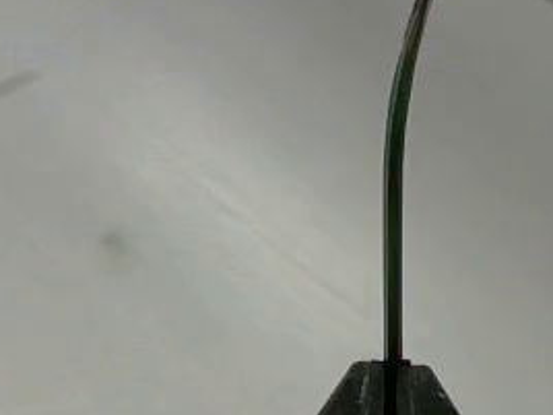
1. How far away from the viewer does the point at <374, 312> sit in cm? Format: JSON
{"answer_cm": 39.9}
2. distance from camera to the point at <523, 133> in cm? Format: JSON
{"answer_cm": 42.1}
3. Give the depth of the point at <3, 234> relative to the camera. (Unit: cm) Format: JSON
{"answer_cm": 43.6}
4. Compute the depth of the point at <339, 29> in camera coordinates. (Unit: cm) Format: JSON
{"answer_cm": 45.4}
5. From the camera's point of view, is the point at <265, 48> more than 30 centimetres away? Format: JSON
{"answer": true}
